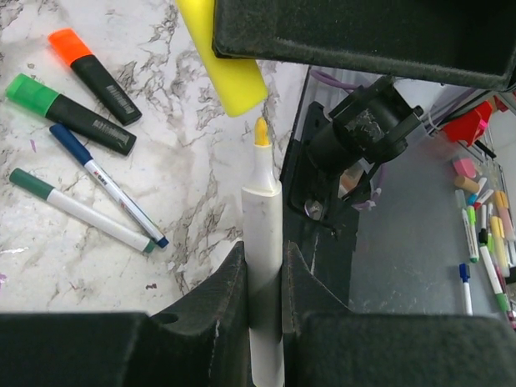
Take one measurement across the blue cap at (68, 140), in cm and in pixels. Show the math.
Real size ≈ 4.1 cm
Edge pixels: (53, 125), (88, 160)
Size in the image = sqrt((88 - 53)^2 + (160 - 125)^2) = 49 px
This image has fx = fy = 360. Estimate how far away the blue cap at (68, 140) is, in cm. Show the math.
Distance from the camera = focal length * real size / size in the image = 360 * 4.1 / 49 = 30.1 cm
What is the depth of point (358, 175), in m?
0.526
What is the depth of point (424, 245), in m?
0.575
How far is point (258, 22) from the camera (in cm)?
7.7
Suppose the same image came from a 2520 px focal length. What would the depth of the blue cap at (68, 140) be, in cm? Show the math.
Distance from the camera = focal length * real size / size in the image = 2520 * 4.1 / 49 = 210.9 cm
